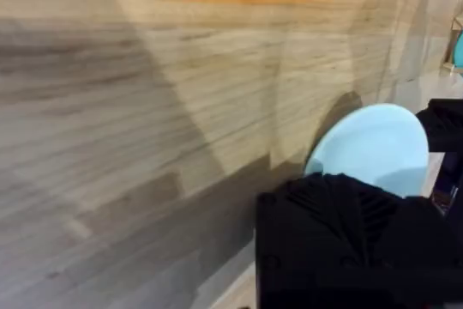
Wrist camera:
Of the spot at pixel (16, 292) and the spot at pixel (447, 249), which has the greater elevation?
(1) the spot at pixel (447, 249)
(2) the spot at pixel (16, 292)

(1)

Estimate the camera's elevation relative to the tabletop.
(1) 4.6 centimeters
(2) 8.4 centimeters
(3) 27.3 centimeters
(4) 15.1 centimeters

(2)

